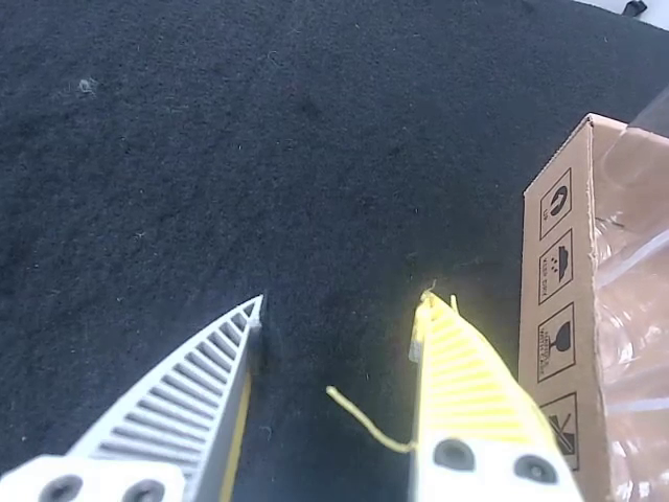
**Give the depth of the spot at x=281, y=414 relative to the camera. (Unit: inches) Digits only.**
5.8

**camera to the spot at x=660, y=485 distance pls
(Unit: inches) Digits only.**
5.8

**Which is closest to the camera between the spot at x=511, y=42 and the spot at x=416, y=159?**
spot at x=416, y=159

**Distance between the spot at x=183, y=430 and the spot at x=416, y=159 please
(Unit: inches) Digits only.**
6.4

